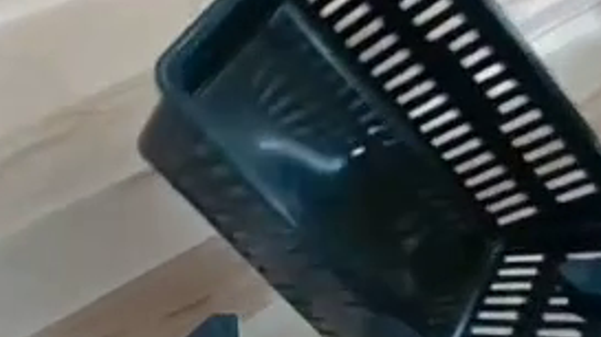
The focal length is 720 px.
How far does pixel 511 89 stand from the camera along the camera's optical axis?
0.259m

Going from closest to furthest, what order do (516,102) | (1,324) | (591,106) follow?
(516,102)
(1,324)
(591,106)

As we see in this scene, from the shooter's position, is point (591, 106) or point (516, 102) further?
point (591, 106)

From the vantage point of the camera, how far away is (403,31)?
10.16 inches

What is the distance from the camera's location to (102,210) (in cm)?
32.9

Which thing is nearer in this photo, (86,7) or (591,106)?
(86,7)

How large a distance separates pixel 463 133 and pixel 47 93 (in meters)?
0.191

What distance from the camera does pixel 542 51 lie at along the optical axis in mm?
501

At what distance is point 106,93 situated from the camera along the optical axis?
34.6cm

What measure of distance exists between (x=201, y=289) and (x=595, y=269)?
179mm

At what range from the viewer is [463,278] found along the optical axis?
279 millimetres

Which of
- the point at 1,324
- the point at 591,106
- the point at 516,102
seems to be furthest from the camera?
the point at 591,106

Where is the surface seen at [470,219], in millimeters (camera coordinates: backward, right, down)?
(-285, 66, 20)

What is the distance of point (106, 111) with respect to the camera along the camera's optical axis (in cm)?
34.4

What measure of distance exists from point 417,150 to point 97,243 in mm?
151

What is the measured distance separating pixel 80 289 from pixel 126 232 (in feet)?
0.114

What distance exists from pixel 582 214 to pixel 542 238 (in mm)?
18

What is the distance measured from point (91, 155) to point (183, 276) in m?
0.073

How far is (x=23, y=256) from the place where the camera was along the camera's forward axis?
0.307m

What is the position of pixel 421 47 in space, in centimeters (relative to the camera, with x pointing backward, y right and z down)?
(-26.0, 4.2, -4.2)

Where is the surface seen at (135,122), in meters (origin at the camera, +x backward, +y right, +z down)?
(-0.349, -0.082, -0.023)

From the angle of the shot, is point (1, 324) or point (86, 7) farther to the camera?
point (86, 7)

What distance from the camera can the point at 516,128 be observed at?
266mm
